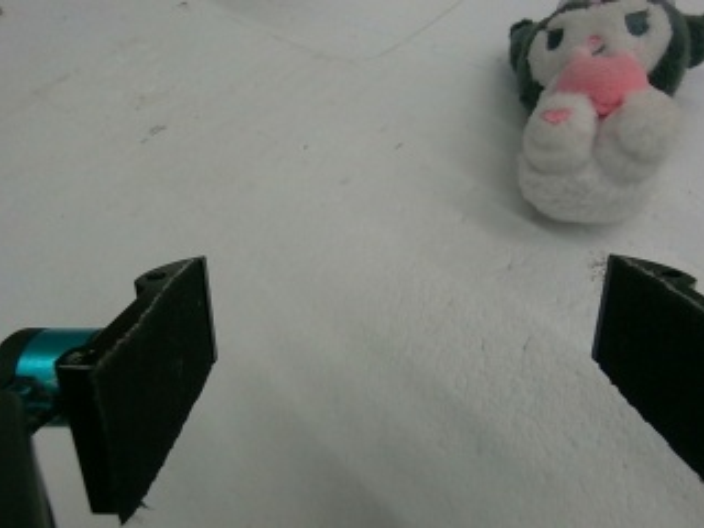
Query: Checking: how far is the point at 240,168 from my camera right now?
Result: 22.2 centimeters
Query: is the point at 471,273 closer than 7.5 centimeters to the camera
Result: no
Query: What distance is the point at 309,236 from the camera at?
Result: 19.4 centimeters
